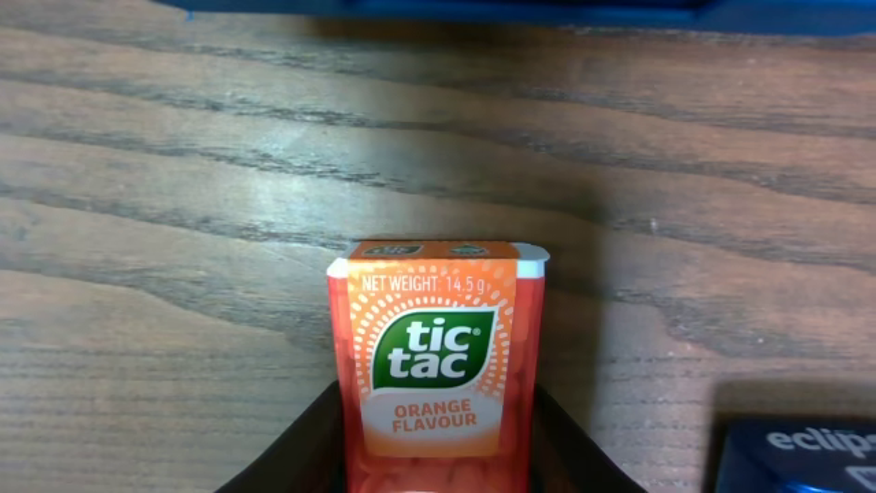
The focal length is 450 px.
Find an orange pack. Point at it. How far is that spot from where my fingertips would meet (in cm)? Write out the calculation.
Where the fingertips would meet: at (429, 412), depth ~ 9.6 cm
Orange pack: at (435, 300), depth ~ 7.6 cm
Forward = object depth - fingertip depth = 7.6 - 9.6 = -2.0 cm
Right of the fingertips ~ 0.1 cm
Down from the fingertips ~ -2.7 cm
Distance = sqrt(forward**2 + right**2 + down**2) = sqrt((-2.0)**2 + 0.1**2 + (-2.7)**2) = 3.4 cm
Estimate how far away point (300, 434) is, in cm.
7.0
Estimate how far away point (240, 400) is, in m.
0.100
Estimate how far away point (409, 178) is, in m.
0.091
